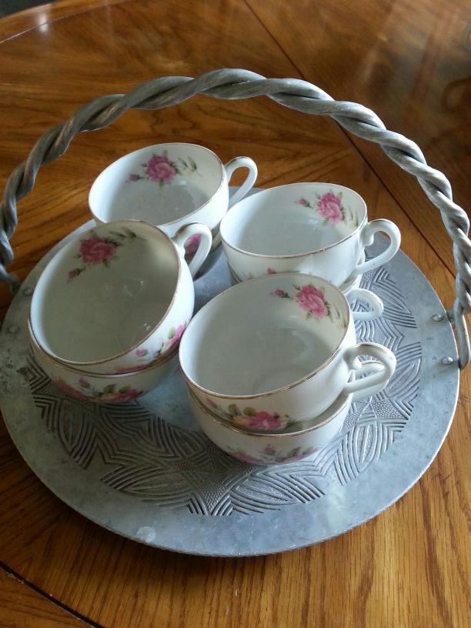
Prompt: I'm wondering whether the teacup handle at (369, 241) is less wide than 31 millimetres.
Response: Yes

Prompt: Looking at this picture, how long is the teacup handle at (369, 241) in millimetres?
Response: Probably 38 millimetres.

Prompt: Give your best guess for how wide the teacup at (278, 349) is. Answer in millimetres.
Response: About 81 millimetres, judging by the image.

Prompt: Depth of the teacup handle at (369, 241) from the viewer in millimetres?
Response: Looks like 505 millimetres.

